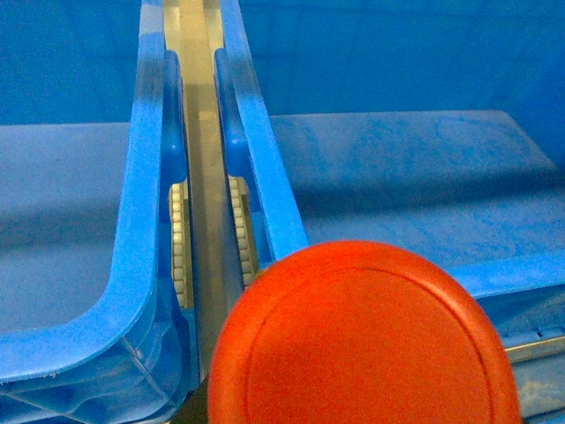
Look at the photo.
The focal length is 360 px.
Checking: how far is the point at (119, 276) from my camera right now? I need it in cm. Roughly is fine.

It's roughly 12 cm from the lens.

Along the viewing direction, how far away is the point at (77, 370)? I need it in cm. Roughly is fine.

Its depth is about 12 cm.

From the camera, how far is the point at (453, 290)? I need it in cm. Roughly is fine.

The point at (453, 290) sits about 7 cm away.

What's the z-distance of the point at (452, 104) from the camera? I need it in cm. Roughly is fine.

Looks like 48 cm.

Please tell me the depth of the point at (69, 83) as seen from the camera. I need it in cm. Roughly is fine.

The point at (69, 83) sits about 34 cm away.

What's the distance from my viewpoint to the point at (375, 26)? I need it in cm. Roughly is fine.

About 36 cm from the camera.

From this vantage point, how far off is the point at (43, 229)? I need it in cm. Roughly is fine.

Its depth is about 31 cm.

